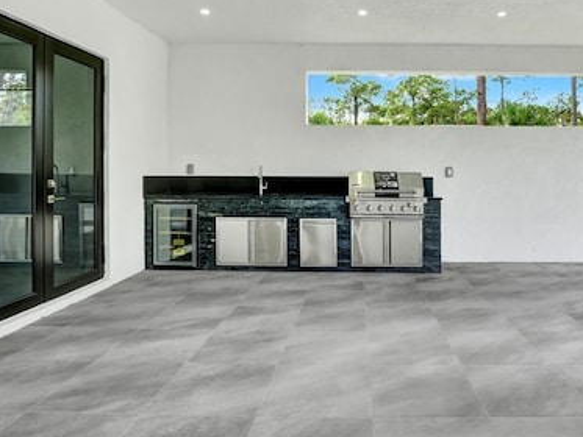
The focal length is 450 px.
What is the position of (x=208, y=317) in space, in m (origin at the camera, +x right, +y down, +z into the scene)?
(-0.64, 0.79, 3.92)

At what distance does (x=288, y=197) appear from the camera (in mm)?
5531

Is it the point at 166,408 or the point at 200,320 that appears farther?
the point at 200,320

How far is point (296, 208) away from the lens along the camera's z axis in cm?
550

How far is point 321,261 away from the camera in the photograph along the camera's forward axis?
18.0 feet

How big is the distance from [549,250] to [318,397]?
4.57 m

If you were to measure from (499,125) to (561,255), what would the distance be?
75.8 inches

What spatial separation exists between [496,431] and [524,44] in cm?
512

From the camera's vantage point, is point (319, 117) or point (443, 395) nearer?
point (443, 395)

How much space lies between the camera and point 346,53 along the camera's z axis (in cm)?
577

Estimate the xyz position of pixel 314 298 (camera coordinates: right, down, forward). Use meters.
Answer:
(0.25, 0.75, 4.36)

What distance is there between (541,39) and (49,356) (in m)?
5.90

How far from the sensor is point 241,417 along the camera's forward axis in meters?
2.31

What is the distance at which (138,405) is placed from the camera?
98.8 inches

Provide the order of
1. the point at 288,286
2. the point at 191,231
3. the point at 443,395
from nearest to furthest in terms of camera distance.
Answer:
the point at 443,395
the point at 288,286
the point at 191,231

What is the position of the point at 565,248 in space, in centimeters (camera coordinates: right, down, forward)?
(365, 42, 555)

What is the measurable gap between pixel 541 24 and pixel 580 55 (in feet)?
4.33

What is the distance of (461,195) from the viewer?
5.70m

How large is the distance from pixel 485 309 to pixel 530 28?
10.9ft

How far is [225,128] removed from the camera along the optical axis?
6.12m

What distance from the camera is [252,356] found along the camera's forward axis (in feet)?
10.0

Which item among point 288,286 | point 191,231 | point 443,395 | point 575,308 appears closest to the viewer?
point 443,395
